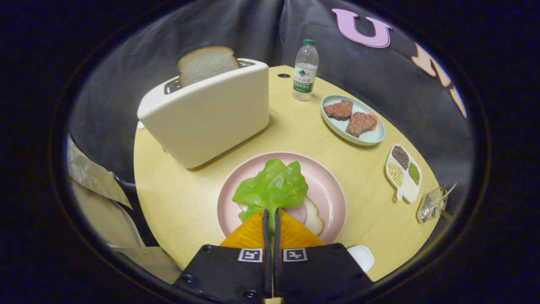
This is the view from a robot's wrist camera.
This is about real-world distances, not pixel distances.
Tell me the distance between the point at 314,242 and the point at 173,128. A straight line from the point at 314,242 to the point at 173,128 would be 9 inches long.
Tell me the distance between the point at 236,244 and the point at 230,227. A straight line from the point at 236,244 to the point at 230,227 would be 5 inches long.
Tell me the distance between the point at 248,71 and the point at 302,116. A straight line from the point at 248,71 to the point at 302,116 would be 9 inches long.
If you measured from the camera, would the point at 302,116 or the point at 248,71 be closer? Between the point at 302,116 and the point at 248,71, the one closer to the camera is the point at 248,71.
Quick one: depth of the point at 230,227? The distance between the lens and the point at 230,227 is 7 inches.
Give the depth of the point at 236,244 relative to the camera. The depth of the point at 236,244 is 3 inches.
What depth would a depth sensor at the camera report for the point at 163,141? Looking through the camera, the point at 163,141 is about 6 inches away.
which one closer to camera, the point at 173,128 or the point at 314,242? Of the point at 173,128 and the point at 314,242, the camera is closer to the point at 314,242.
